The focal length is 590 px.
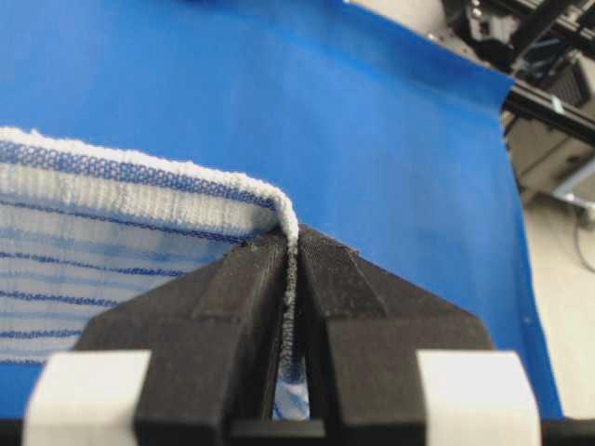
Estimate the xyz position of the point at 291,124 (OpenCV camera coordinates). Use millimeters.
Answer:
(3, -68, 423)

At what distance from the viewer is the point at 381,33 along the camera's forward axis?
519mm

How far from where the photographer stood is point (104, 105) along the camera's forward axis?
1.179 ft

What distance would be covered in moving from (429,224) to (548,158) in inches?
55.17

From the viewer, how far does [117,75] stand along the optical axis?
376 millimetres

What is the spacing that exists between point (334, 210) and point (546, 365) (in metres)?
0.18

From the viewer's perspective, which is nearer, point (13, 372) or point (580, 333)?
point (13, 372)

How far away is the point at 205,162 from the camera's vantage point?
1.214ft

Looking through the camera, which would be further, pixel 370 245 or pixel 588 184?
pixel 588 184

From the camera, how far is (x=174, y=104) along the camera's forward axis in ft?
1.26

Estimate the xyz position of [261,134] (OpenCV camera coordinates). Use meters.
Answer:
(-0.017, -0.058, 0.405)

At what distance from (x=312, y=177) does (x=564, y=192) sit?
1.56 m

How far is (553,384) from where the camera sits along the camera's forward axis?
1.271 feet

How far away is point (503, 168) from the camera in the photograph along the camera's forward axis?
507 mm

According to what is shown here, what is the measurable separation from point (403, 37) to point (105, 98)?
27.9 cm

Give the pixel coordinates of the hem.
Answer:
[139,187]

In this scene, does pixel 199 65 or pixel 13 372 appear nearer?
pixel 13 372

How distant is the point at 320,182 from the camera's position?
1.325 feet
